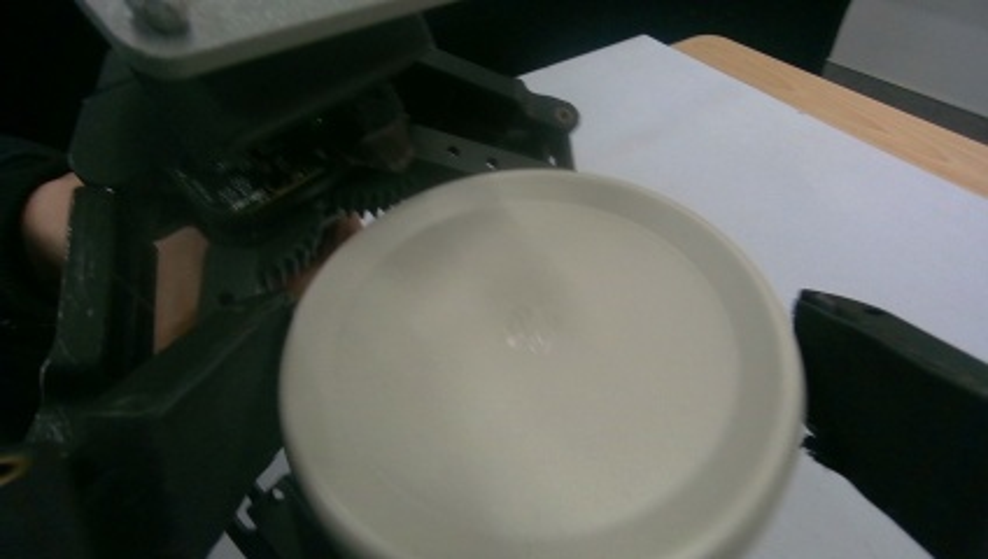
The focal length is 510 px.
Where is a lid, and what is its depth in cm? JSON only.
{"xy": [537, 376], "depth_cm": 7.7}
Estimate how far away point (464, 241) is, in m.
0.089
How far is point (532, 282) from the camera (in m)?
0.086
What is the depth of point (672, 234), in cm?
9.2
